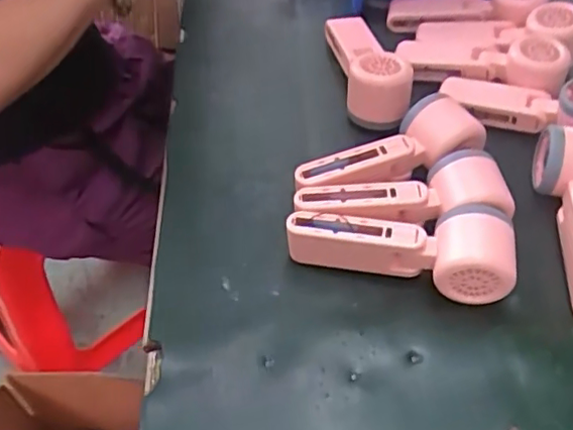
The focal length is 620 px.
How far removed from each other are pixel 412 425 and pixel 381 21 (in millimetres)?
454

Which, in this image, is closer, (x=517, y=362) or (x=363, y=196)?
(x=517, y=362)

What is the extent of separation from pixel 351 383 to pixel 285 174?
0.189 metres

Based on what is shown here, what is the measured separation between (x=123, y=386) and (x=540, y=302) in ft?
2.361

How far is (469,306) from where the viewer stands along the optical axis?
45.6 centimetres

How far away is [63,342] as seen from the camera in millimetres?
1064

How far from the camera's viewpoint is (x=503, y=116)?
1.846 feet

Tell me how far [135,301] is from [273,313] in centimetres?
94.3

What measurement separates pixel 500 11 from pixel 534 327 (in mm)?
350

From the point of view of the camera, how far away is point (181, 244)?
497 mm

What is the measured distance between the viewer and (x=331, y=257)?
0.472 m

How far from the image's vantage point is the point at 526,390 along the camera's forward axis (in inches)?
16.45

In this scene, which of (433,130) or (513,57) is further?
(513,57)

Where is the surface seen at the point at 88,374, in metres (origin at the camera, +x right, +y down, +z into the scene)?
(-0.303, 0.244, 0.967)

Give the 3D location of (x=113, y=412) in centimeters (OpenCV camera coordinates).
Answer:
(-28.3, 32.3, 103.4)

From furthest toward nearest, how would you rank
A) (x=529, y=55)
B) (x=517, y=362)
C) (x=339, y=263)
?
(x=529, y=55) > (x=339, y=263) > (x=517, y=362)

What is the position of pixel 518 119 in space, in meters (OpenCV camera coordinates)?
(0.212, -0.087, 0.560)

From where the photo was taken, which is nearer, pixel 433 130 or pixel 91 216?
pixel 433 130

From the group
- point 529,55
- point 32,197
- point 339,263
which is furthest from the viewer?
point 32,197

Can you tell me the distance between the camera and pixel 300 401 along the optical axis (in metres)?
0.416

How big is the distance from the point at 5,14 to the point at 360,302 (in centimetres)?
43.1

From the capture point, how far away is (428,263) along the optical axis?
0.457 m

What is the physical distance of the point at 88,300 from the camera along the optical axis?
1.355m
